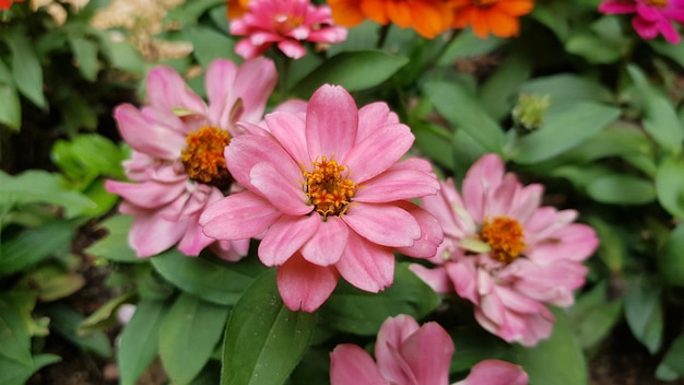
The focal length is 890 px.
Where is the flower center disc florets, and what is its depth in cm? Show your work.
Location: (207, 156)
Opposite edges: (202, 127), (212, 185)
Size in pixels = sqrt((212 - 202)^2 + (185 - 127)^2) = 59 px
Physical size ≈ 1.7 cm
Depth = focal length * physical size / size in pixels = 890 * 1.7 / 59 = 25.6 cm
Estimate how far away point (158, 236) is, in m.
0.258
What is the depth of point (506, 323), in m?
0.261
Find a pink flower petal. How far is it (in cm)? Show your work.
Location: (238, 217)
Opposite edges: (200, 223), (281, 212)
Size in pixels = sqrt((281 - 200)^2 + (223 - 212)^2) = 82 px
Physical size ≈ 2.0 cm
Depth = focal length * physical size / size in pixels = 890 * 2.0 / 82 = 21.7 cm
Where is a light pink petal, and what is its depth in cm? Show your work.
Location: (397, 186)
Opposite edges: (356, 193), (436, 181)
Size in pixels = sqrt((436 - 356)^2 + (193 - 181)^2) = 81 px
Physical size ≈ 2.0 cm
Depth = focal length * physical size / size in pixels = 890 * 2.0 / 81 = 22.0 cm
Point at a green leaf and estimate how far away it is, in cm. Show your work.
Location: (378, 304)
Opposite edges: (321, 317), (433, 290)
Size in pixels = sqrt((433 - 321)^2 + (317 - 290)^2) = 115 px
Physical size ≈ 3.3 cm
Depth = focal length * physical size / size in pixels = 890 * 3.3 / 115 = 25.5 cm
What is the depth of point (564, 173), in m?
0.347
